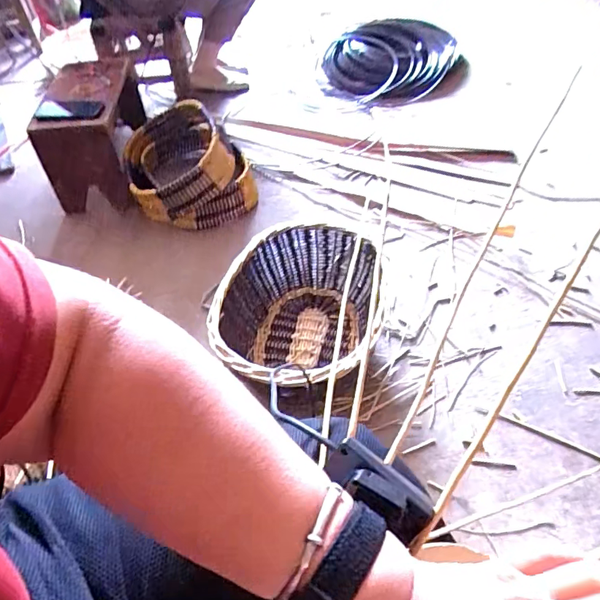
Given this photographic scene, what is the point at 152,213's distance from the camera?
1.275 meters

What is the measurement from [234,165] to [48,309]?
1.150m

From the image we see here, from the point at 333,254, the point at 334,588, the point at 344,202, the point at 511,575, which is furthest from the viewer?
the point at 344,202

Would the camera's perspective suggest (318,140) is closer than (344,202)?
No

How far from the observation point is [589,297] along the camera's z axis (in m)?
1.112

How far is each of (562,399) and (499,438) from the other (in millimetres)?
167

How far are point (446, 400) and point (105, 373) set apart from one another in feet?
2.675

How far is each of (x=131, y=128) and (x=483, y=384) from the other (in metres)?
1.424

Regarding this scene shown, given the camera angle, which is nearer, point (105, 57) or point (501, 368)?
point (501, 368)

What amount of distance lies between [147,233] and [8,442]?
4.312 ft

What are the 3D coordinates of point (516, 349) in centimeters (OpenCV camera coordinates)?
(46.2, 10.4, 100.8)

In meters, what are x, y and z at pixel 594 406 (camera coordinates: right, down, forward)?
(0.574, 0.206, 0.922)

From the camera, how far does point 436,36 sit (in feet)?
6.677

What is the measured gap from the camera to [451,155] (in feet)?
5.063

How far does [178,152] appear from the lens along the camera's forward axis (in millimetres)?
1513

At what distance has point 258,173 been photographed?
144.5 cm

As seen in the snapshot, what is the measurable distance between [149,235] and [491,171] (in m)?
1.112

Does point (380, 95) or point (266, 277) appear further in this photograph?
point (380, 95)

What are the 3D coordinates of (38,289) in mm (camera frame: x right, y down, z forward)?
(-124, -5, 224)

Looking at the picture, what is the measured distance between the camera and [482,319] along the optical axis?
3.470 feet

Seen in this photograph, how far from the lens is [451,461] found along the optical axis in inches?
33.33

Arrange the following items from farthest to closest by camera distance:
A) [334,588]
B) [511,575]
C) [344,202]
[344,202]
[511,575]
[334,588]

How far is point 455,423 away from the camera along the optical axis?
35.32 inches
